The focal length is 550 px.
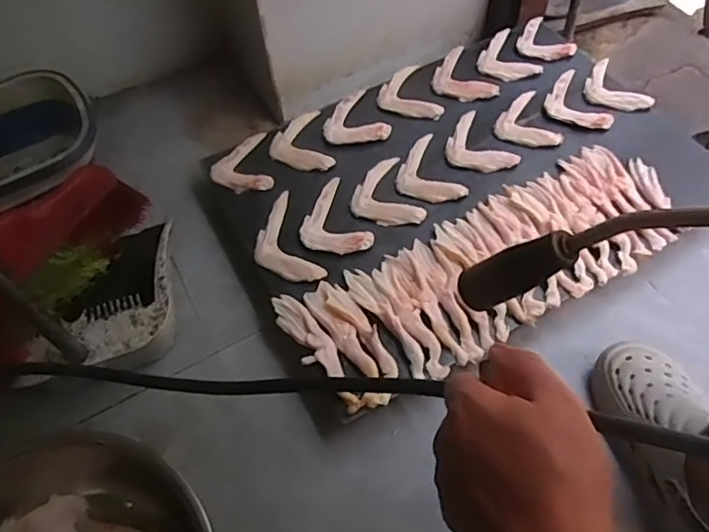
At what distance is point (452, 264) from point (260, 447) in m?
0.344

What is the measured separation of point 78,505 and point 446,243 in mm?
570

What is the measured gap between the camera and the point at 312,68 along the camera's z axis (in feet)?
3.321

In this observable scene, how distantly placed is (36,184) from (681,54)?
1.260 metres

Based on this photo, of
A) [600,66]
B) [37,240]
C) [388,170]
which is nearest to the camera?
[37,240]

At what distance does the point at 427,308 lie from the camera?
72.2 cm

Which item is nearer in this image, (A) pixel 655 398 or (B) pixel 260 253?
(A) pixel 655 398

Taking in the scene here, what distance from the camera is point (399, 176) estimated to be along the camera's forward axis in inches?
33.70

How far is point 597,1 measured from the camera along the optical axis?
121.5 cm

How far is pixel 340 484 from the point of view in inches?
26.51

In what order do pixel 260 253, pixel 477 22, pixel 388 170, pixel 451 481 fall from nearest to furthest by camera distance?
pixel 451 481, pixel 260 253, pixel 388 170, pixel 477 22

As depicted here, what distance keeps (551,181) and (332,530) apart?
1.860 ft

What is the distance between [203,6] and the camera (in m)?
1.091

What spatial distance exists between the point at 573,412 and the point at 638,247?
56.9 centimetres

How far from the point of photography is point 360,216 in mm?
814

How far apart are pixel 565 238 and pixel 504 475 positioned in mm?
129

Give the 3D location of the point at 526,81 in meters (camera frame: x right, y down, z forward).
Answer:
(0.296, -0.318, 0.956)

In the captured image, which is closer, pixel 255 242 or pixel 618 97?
pixel 255 242

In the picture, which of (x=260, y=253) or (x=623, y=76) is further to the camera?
(x=623, y=76)

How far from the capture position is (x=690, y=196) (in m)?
0.857

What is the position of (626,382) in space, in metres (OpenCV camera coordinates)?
(0.331, 0.141, 0.673)

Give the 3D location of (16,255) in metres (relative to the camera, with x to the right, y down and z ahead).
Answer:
(-0.368, -0.011, 0.603)

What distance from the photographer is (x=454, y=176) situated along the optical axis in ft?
2.745
